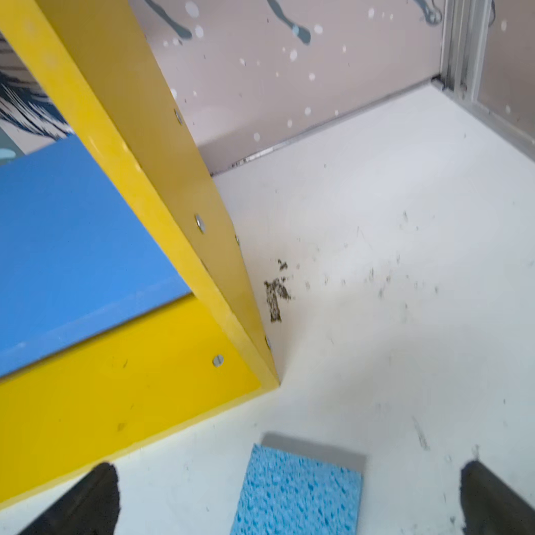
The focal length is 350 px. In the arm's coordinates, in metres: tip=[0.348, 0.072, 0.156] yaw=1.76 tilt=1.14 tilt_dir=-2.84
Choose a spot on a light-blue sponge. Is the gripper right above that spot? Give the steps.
Light-blue sponge: pixel (294, 522)
Where the gripper would land: (344, 523)
Gap right in the image ~ -0.030 m
Gap up in the image ~ 0.001 m
Image right, in the arm's axes = (cos(yaw), sin(yaw)) = (cos(1.76), sin(1.76)) = (-0.188, 0.982)
Image up, in the arm's axes = (-sin(yaw), cos(yaw)) = (-0.982, -0.188)
Move = gap right * image right + gap up * image up = -0.030 * (-0.188, 0.982) + 0.001 * (-0.982, -0.188) = (0.005, -0.030) m
Goal = tip + move = (0.348, 0.072) + (0.005, -0.030) = (0.353, 0.042) m
Distance to move = sqrt(0.005**2 + (-0.030)**2) = 0.030 m
Lined up (within 0.02 m)? 0.030 >= 0.02, so no
